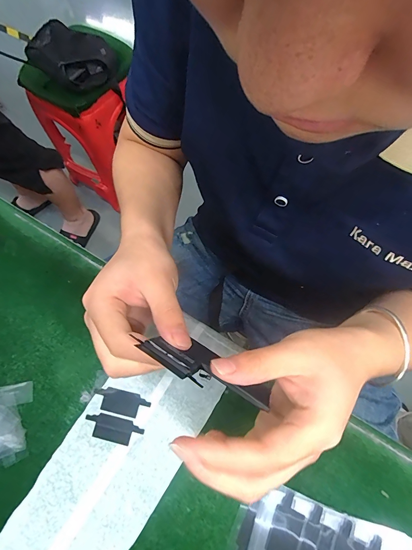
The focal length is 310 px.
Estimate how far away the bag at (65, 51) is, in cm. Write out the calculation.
Edge pixels: (28, 42), (116, 77)
True span ≈ 25.2 cm
Apparent span = √((116 − 28)² + (77 − 42)²) = 95 px
Distance = focal length × true span ÷ apparent span = 310 × 25.2 ÷ 95 = 82.2 cm
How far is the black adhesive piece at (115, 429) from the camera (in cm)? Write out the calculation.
Edge pixels: (85, 418), (143, 433)
True span ≈ 5.0 cm
Apparent span = √((143 − 85)² + (433 − 418)²) = 60 px
Distance = focal length × true span ÷ apparent span = 310 × 5.0 ÷ 60 = 25.8 cm
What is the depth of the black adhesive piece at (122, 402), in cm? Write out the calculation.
Edge pixels: (94, 392), (150, 406)
True span ≈ 4.9 cm
Apparent span = √((150 − 94)² + (406 − 392)²) = 58 px
Distance = focal length × true span ÷ apparent span = 310 × 4.9 ÷ 58 = 26.2 cm
